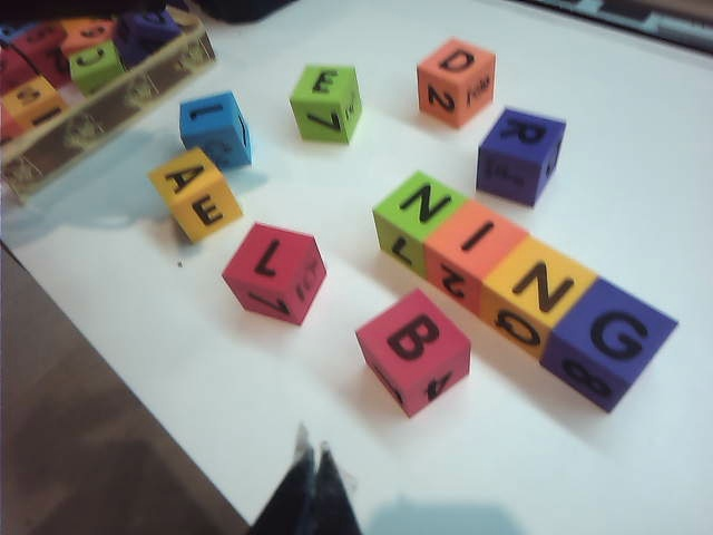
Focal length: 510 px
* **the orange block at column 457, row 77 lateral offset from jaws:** 83 millimeters to the right.
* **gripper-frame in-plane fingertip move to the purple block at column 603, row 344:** 141 millimeters to the right, 107 millimeters down.
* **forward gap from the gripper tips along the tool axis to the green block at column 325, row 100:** 399 millimeters.
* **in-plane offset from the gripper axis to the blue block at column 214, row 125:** 132 millimeters to the left, 49 millimeters down.
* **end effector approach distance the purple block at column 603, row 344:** 163 millimeters.
